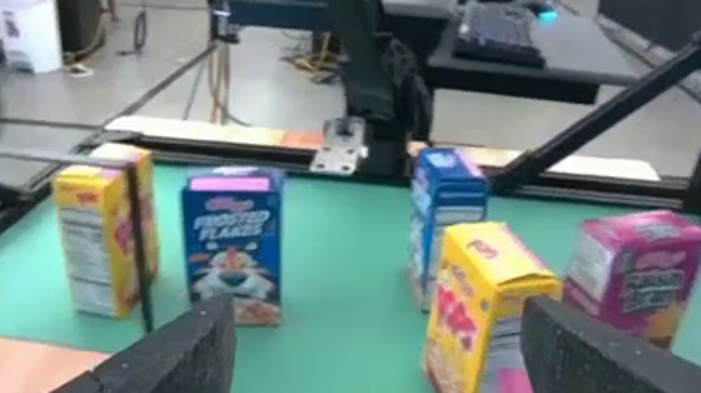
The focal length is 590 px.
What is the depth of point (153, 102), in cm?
355.4
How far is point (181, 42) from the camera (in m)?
4.786
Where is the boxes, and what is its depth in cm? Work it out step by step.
Position in the image: (232, 241)
Endpoints: (184, 246), (278, 247)
Size in the image = sqrt((278 - 184)^2 + (247 - 246)^2) = 94 px
True size: about 6.9 cm
Distance = focal length * true size / size in the image = 590 * 6.9 / 94 = 43.3 cm
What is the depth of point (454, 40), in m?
1.086
